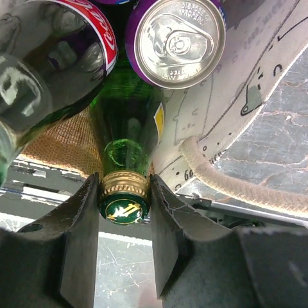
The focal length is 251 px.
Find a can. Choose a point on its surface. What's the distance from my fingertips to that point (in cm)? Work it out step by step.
Where the fingertips would meet: at (125, 183), depth ≈ 14.9 cm
Can: at (179, 35), depth ≈ 14.7 cm
Forward = object depth - fingertip depth = 14.7 - 14.9 = -0.2 cm
Right of the fingertips ≈ 3.2 cm
Down from the fingertips ≈ -8.7 cm
Straight-line distance = √(forward² + right² + down²) = √((-0.2)² + 3.2² + (-8.7)²) = 9.3 cm
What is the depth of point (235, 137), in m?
0.142
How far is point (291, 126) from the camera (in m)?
0.301
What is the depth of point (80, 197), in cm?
10.3
